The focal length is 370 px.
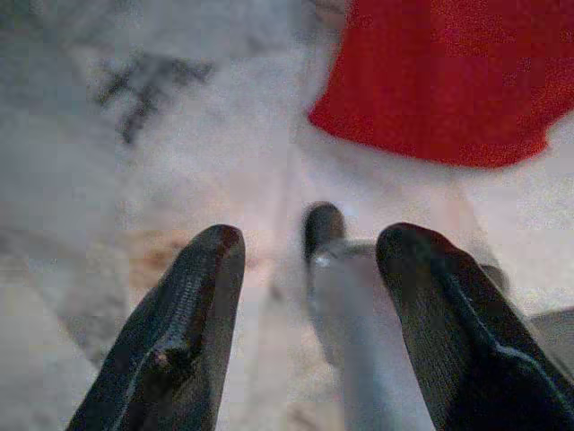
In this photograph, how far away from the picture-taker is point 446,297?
67 millimetres

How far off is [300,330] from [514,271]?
0.384 meters

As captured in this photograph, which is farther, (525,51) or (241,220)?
(241,220)

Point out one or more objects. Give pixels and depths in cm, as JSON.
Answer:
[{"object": "pillow", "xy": [447, 82], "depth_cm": 40.6}]

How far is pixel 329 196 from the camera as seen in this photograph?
61.4cm

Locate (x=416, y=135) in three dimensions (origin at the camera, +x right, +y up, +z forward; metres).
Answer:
(0.175, 0.112, 0.500)

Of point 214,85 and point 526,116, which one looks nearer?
point 526,116

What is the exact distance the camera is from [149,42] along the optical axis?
2.008 feet

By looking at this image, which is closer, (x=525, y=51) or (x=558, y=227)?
(x=525, y=51)

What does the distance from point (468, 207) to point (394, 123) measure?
23.3 cm

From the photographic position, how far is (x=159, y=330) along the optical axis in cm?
5.9

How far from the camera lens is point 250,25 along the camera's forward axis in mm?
601

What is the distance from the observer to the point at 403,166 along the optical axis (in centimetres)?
60.7

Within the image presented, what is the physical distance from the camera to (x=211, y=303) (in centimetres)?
6.5

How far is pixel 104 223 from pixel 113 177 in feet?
0.271

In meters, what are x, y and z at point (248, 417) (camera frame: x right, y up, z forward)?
(-0.076, -0.361, 0.640)

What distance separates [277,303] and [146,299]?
575mm

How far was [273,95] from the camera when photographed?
0.606m
